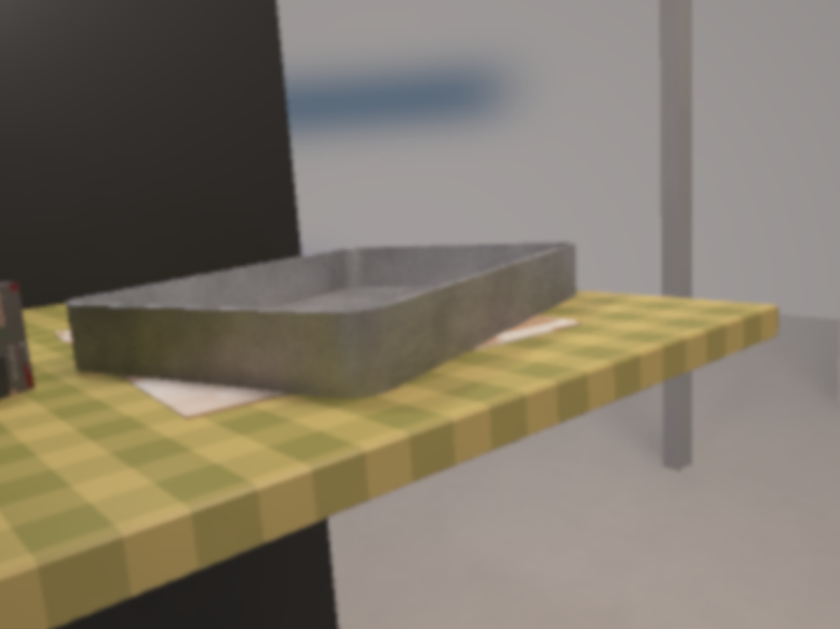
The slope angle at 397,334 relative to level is 90°.
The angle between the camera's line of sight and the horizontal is 10°.
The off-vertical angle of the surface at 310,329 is 0°.
